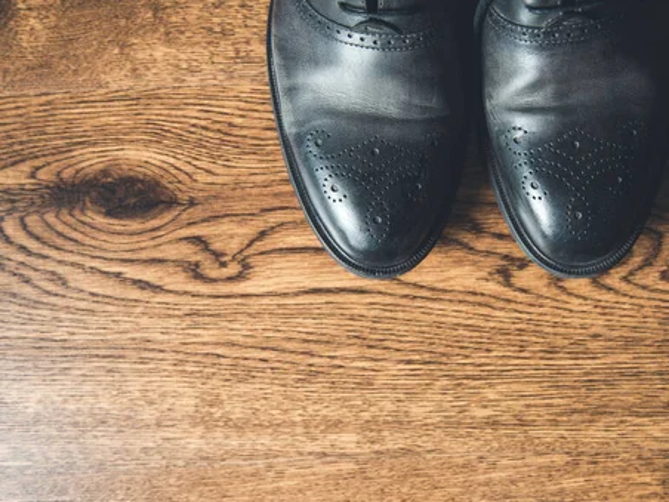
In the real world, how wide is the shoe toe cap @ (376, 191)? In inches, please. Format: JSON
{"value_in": 3.3}
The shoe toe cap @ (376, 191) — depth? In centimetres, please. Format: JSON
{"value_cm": 60.8}
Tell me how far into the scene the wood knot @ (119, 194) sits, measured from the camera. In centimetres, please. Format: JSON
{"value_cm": 66.1}
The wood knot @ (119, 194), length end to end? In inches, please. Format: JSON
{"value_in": 2.8}
